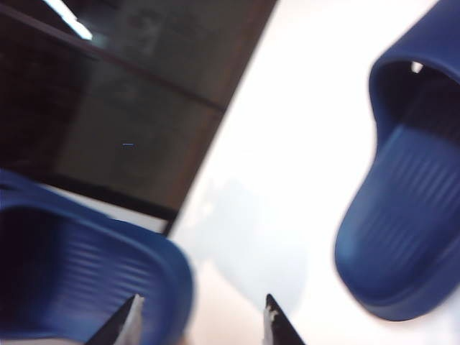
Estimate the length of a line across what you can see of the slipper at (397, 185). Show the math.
Physical size ~ 17.7 cm
Opposite edges: (397, 42), (397, 320)
Apparent size = 320 - 42 = 278 px
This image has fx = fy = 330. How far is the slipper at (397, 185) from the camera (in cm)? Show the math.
Distance from the camera = focal length * physical size / apparent size = 330 * 17.7 / 278 = 21.0 cm
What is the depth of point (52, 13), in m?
2.528
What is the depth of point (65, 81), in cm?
267.8
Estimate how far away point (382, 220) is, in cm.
23.7
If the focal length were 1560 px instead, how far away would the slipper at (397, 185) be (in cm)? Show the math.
Distance from the camera = focal length * physical size / apparent size = 1560 * 17.7 / 278 = 99.3 cm
